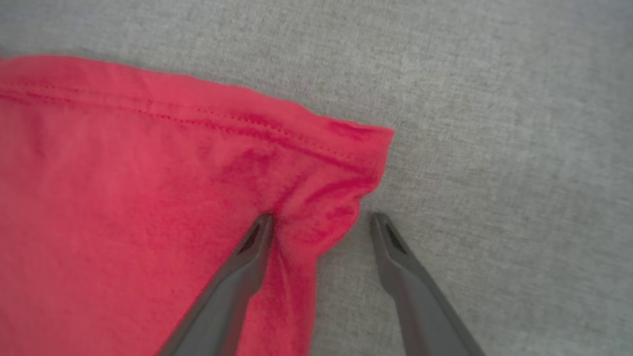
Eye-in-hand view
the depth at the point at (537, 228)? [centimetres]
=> Estimated at 9.6 cm.
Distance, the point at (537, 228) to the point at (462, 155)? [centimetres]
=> Just about 4.1 cm.
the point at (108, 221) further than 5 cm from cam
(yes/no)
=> Yes
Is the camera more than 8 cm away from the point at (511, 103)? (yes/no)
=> Yes
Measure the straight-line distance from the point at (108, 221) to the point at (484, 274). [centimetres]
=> It's about 16.1 cm.
